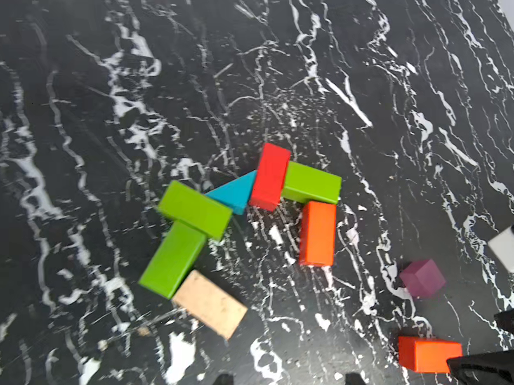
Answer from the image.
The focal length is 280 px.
Q1. Ignore everything else; how wide is the green block seen at [185, 204]?
Options: 1.1in | 0.5in
A1. 1.1in

Q2. Depth reading at the orange block seen at [424, 354]?
Options: 3.8in | 2.2in | 11.0in | 6.5in
A2. 11.0in

Q3. What depth would a depth sensor at the camera report for the wooden block seen at [201, 297]?
Options: 18.2in | 9.5in | 66.5in | 34.7in
A3. 9.5in

Q4. What does the wooden block seen at [201, 297] measure lengthwise?
Options: 2.3in | 1.1in | 0.5in | 0.2in
A4. 2.3in

